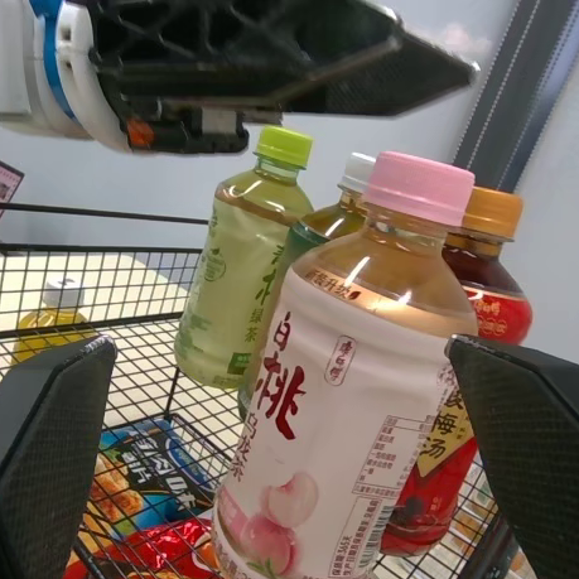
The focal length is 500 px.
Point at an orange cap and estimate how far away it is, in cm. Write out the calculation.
Position in the image: (492, 211)
Edges: (488, 233), (498, 190)
Apparent size = √((498 - 488)² + (233 - 190)²) = 44 px
Physical size ≈ 1.5 cm
Depth = focal length · physical size / apparent size = 500 · 1.5 / 44 = 17.0 cm
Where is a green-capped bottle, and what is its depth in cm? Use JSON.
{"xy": [260, 202], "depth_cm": 26.5}
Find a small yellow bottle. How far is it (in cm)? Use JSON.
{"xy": [63, 295], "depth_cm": 36.5}
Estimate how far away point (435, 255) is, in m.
0.15
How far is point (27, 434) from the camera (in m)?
0.06
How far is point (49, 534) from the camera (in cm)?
6.9
